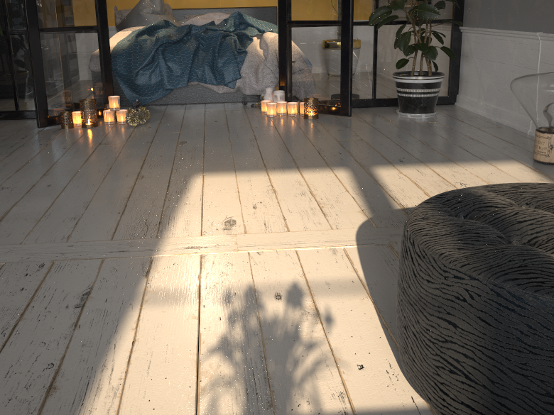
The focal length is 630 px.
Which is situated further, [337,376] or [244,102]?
[244,102]

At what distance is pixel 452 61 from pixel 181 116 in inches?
83.4

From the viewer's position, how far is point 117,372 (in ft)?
4.64

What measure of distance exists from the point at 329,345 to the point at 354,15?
3.62m

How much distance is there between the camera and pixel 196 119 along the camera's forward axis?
4.50m

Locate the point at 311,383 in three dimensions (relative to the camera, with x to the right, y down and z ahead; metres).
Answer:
(0.07, 0.38, 1.37)

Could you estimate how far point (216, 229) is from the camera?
2.29m

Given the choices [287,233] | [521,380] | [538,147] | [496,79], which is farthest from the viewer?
[496,79]

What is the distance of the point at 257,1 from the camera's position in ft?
23.2

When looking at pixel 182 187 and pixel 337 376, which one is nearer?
pixel 337 376

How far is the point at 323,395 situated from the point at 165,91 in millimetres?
4104

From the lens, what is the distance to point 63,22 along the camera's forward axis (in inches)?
166

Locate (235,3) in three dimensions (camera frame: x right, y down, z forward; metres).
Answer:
(-0.47, -2.33, 7.06)

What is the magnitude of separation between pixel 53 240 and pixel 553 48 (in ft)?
9.42

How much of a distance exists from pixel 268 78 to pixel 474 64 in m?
1.58

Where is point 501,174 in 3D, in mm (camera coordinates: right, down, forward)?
(1041, -157, 2959)

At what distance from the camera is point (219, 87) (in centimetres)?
511

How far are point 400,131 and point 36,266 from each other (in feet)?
8.49

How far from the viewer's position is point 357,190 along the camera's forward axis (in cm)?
274

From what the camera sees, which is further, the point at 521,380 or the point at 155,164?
the point at 155,164

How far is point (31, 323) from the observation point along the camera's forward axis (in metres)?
1.63

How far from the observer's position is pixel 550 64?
11.7 feet

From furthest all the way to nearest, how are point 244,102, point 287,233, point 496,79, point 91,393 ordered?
point 244,102
point 496,79
point 287,233
point 91,393
